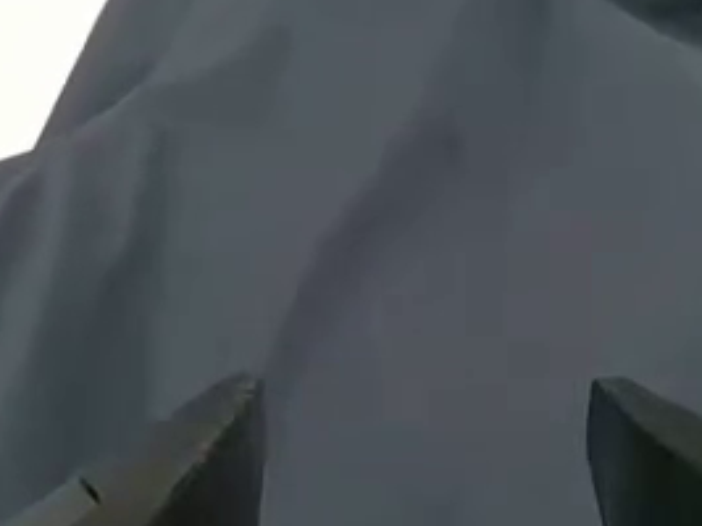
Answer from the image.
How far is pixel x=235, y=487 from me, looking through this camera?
8.8 centimeters
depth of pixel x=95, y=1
30.5 centimeters
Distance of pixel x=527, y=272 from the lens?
23.4 centimeters
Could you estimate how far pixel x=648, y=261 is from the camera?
23.5 centimeters
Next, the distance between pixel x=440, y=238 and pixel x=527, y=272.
2.5 centimeters
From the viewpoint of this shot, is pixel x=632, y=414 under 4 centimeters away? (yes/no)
no
